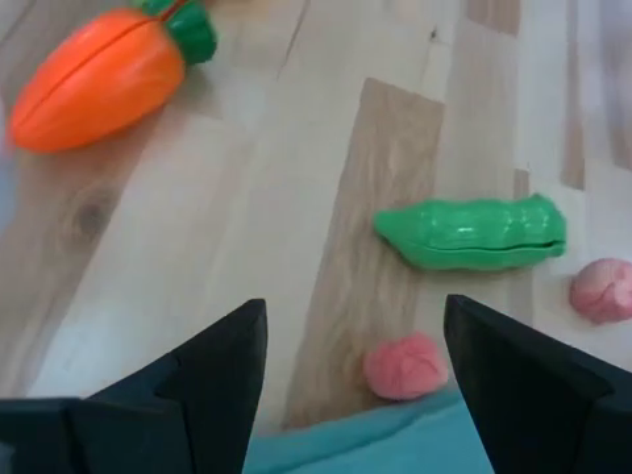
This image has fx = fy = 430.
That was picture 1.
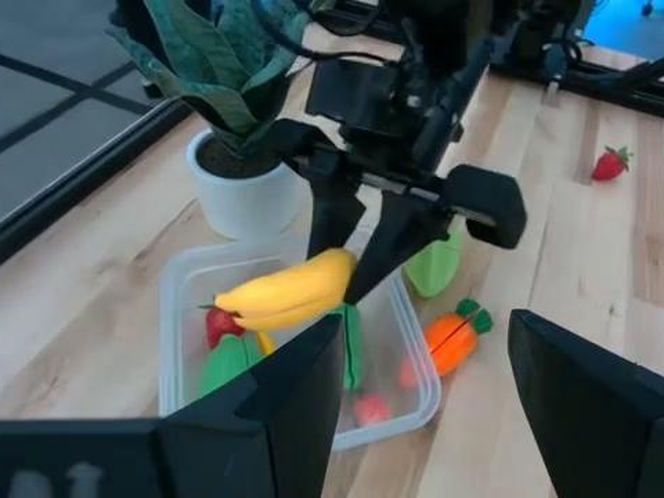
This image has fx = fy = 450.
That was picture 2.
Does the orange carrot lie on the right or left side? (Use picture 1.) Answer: Left.
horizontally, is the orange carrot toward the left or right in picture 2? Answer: Right.
